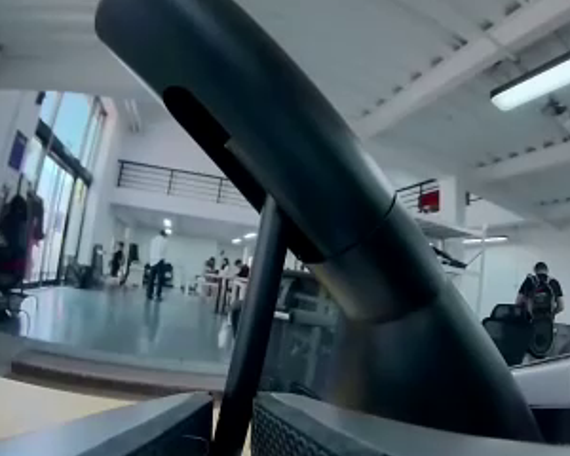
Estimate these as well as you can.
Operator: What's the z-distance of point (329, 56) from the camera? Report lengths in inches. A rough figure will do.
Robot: The camera is 83 in from point (329, 56).
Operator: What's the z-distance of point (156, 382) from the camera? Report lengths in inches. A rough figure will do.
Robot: The camera is 73 in from point (156, 382).
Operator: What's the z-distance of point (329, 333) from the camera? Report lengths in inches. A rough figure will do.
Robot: The camera is 34 in from point (329, 333).
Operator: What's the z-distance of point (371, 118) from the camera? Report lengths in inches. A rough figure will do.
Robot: The camera is 112 in from point (371, 118).
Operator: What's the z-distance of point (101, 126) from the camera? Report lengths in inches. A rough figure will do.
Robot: The camera is 165 in from point (101, 126).
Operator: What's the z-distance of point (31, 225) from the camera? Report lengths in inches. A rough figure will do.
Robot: The camera is 83 in from point (31, 225).
